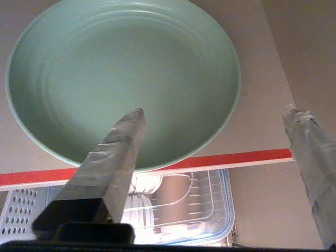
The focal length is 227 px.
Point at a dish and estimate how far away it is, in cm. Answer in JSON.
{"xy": [124, 77], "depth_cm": 23.3}
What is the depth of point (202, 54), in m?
0.250
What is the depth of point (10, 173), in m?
0.183
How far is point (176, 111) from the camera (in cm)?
22.2
